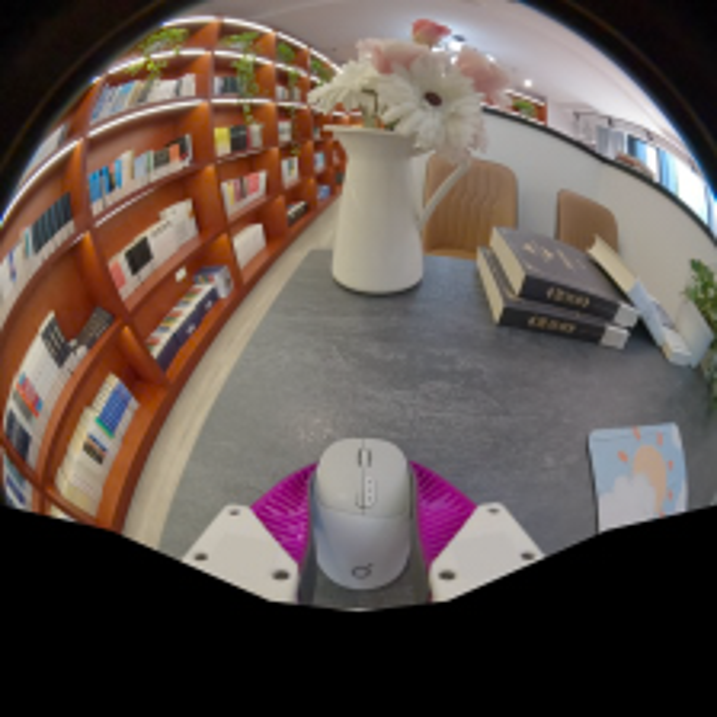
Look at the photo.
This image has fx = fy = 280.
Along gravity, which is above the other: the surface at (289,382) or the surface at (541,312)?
the surface at (541,312)

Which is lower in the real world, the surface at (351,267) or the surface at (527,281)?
the surface at (351,267)

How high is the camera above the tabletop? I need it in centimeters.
19.7cm

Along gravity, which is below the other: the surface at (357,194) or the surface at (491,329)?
the surface at (491,329)

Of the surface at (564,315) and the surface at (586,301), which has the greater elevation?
the surface at (586,301)

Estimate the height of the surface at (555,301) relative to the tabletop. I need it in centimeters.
4.0cm

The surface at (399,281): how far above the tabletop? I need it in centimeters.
1.9cm

